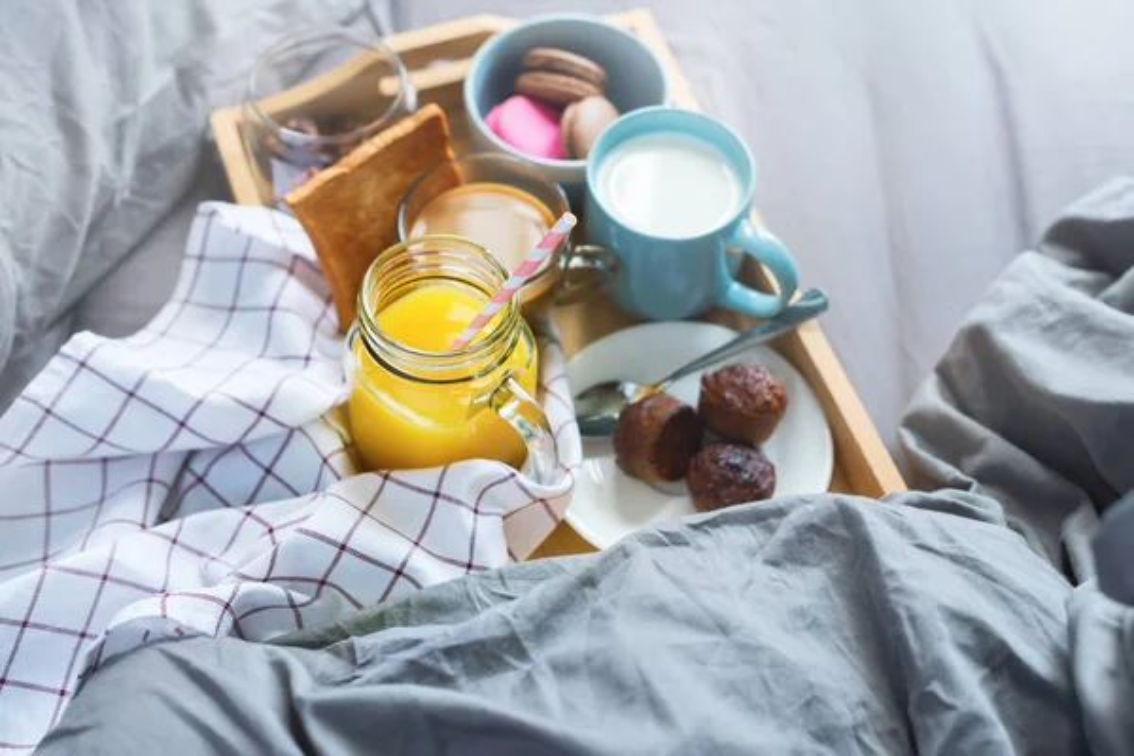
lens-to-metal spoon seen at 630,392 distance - 1015mm
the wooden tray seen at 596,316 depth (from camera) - 1051mm
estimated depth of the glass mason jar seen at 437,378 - 884mm
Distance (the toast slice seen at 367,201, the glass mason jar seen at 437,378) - 152mm
